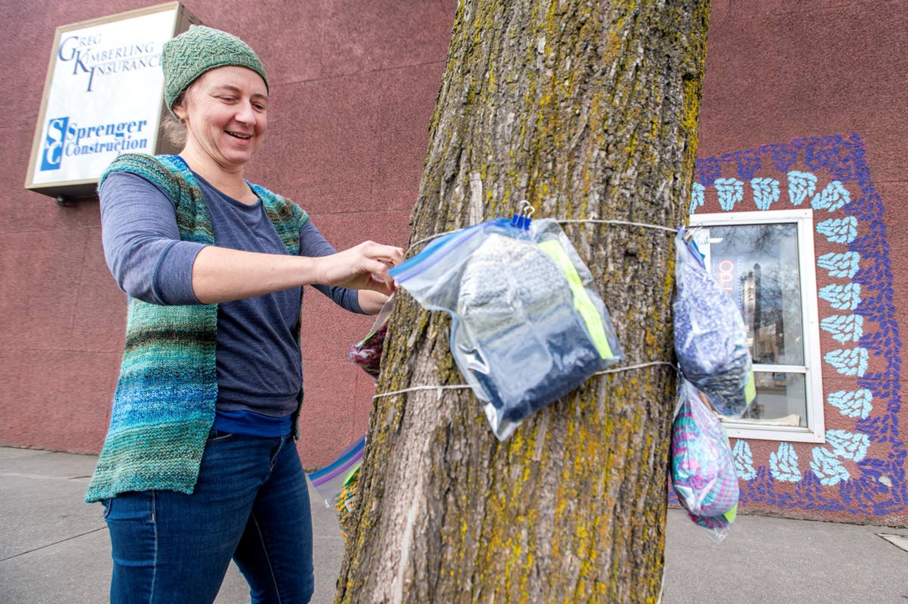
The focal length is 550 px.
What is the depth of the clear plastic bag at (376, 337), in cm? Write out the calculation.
Opposite edges: (391, 295), (373, 378)
Physical size ~ 20.6 cm
Size in the image = sqrt((391 - 373)**2 + (378 - 295)**2) = 85 px
Distance from the camera = focal length * physical size / size in the image = 550 * 20.6 / 85 = 133.3 cm
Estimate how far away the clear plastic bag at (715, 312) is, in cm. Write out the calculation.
Opposite edges: (689, 234), (719, 413)
Physical size ~ 32.0 cm
Size in the image = sqrt((719 - 689)**2 + (413 - 234)**2) = 181 px
Distance from the camera = focal length * physical size / size in the image = 550 * 32.0 / 181 = 97.2 cm
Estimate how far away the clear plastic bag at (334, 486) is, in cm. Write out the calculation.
Opposite edges: (363, 435), (342, 536)
Physical size ~ 26.3 cm
Size in the image = sqrt((363 - 342)**2 + (536 - 435)**2) = 103 px
Distance from the camera = focal length * physical size / size in the image = 550 * 26.3 / 103 = 140.4 cm
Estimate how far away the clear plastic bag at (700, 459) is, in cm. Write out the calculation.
Opposite edges: (689, 382), (715, 539)
Physical size ~ 29.3 cm
Size in the image = sqrt((715 - 689)**2 + (539 - 382)**2) = 159 px
Distance from the camera = focal length * physical size / size in the image = 550 * 29.3 / 159 = 101.4 cm
